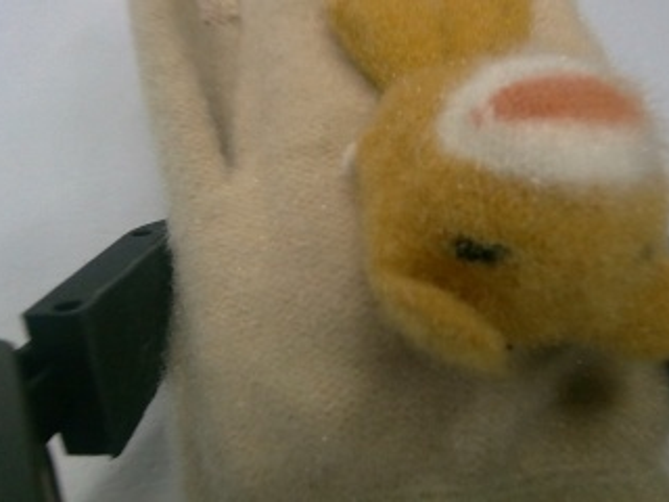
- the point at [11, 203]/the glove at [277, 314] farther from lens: The point at [11, 203].
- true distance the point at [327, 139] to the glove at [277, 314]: 2.9 centimeters.
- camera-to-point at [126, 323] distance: 7.6 centimeters.
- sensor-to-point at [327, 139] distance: 7.3 centimeters.
